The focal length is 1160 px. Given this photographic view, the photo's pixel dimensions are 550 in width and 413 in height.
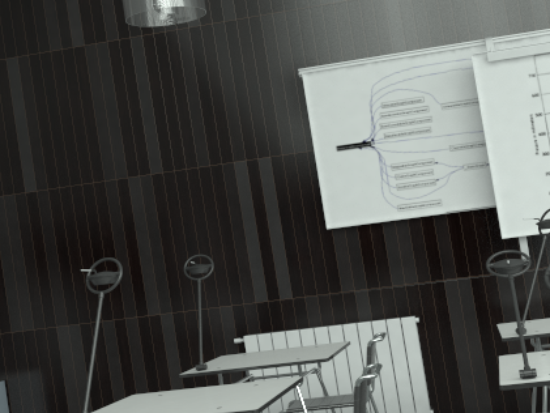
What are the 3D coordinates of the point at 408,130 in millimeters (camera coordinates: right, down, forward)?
(794, -455, 6928)

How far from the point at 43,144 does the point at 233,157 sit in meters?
1.25

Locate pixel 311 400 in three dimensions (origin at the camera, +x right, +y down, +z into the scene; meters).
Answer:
(0.18, 0.96, 5.75)

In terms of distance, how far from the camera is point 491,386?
6.84 metres

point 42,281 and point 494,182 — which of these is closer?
point 494,182

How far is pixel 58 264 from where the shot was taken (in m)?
7.35

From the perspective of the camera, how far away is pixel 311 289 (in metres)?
7.04

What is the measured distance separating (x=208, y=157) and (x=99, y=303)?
128 inches

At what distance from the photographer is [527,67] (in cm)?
664

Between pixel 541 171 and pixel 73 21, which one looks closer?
pixel 541 171

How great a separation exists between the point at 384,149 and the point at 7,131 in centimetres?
244

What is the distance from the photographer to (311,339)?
696cm

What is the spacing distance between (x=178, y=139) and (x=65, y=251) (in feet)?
3.34

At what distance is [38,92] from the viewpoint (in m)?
7.42

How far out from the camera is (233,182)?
715cm

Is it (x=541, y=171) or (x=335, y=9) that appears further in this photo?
(x=335, y=9)

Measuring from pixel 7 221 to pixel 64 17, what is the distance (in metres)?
1.36

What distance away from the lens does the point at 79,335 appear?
7312 mm

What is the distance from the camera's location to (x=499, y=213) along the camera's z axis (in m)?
6.62

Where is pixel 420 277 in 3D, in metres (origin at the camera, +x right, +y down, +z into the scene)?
(0.86, 0.43, 6.92)

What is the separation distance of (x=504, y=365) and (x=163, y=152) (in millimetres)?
3674
